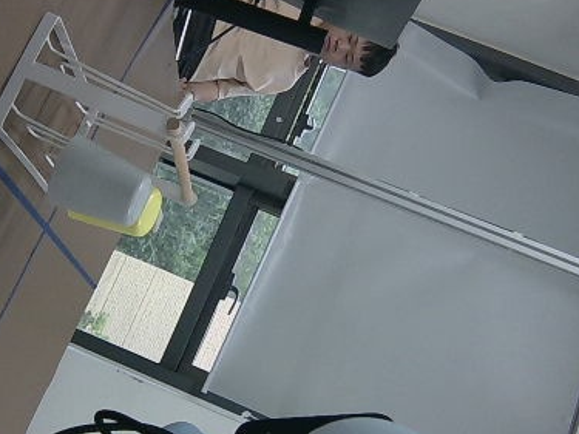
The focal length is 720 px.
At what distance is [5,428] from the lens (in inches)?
43.09

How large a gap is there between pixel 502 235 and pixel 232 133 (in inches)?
21.42

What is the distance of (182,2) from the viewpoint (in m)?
1.205

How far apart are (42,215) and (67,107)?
0.496 feet

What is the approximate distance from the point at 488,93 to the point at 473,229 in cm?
179.7

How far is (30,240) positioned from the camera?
0.895m

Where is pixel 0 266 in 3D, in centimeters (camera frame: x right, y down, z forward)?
(-34.5, 5.9, 83.0)

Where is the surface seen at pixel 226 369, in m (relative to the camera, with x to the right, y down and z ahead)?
(-0.233, 0.564, 2.616)

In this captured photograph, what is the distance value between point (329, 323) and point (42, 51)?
208.2 cm

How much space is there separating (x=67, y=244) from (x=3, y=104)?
1.316 feet

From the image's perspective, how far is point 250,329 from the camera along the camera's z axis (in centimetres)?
265.8

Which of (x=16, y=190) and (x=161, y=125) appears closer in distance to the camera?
(x=161, y=125)

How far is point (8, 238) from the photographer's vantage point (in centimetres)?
82.2

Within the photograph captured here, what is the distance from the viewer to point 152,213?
0.767 metres

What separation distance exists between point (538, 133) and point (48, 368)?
7.789ft

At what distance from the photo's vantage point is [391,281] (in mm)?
2743

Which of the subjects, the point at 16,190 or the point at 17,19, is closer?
the point at 17,19

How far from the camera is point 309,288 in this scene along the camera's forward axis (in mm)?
2712

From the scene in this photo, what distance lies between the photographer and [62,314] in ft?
3.809

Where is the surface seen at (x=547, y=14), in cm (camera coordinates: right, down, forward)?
(93.8, -73.8, 276.7)

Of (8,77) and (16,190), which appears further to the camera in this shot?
(16,190)
